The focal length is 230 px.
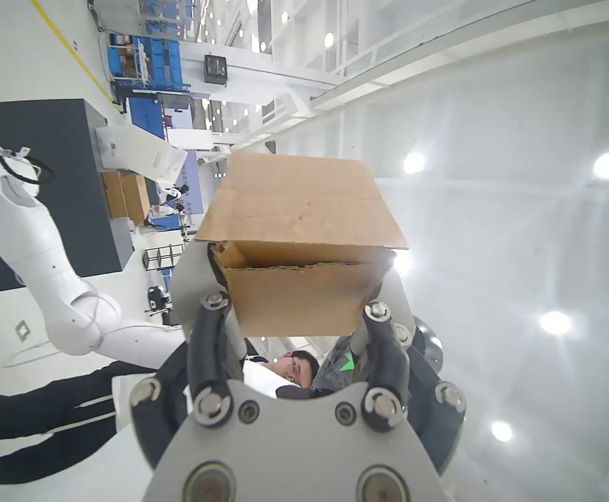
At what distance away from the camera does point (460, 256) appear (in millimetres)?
5750

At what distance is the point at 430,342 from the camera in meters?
0.347

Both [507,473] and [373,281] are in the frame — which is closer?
[373,281]

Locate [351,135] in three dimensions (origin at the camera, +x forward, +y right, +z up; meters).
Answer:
(6.903, 1.665, 3.657)

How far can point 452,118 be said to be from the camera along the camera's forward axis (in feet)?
15.806

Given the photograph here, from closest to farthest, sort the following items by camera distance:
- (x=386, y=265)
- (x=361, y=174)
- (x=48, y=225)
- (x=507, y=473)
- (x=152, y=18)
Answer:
(x=386, y=265)
(x=361, y=174)
(x=48, y=225)
(x=152, y=18)
(x=507, y=473)

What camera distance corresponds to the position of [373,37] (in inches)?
203.03

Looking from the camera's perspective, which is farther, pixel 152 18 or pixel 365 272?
pixel 152 18

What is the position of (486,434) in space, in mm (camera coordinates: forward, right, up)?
(5263, 4803, -4586)

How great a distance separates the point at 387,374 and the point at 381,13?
754.7 cm

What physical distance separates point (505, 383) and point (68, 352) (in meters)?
7.565

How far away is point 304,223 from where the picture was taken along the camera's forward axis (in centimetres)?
9.5

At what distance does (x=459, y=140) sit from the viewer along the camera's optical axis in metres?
4.879

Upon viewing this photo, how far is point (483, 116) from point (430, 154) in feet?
4.397

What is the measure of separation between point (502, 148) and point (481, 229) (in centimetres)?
184.1

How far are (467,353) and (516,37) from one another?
21.906ft

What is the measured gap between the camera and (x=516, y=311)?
483.7cm

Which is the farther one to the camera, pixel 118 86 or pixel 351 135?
pixel 351 135

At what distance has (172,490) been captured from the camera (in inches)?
1.79

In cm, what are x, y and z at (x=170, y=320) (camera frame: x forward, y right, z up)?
(523.5, -296.5, -155.7)

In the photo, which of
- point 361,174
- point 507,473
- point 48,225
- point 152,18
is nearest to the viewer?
point 361,174

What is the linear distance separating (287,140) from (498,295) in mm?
8333

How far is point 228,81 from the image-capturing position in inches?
252.25
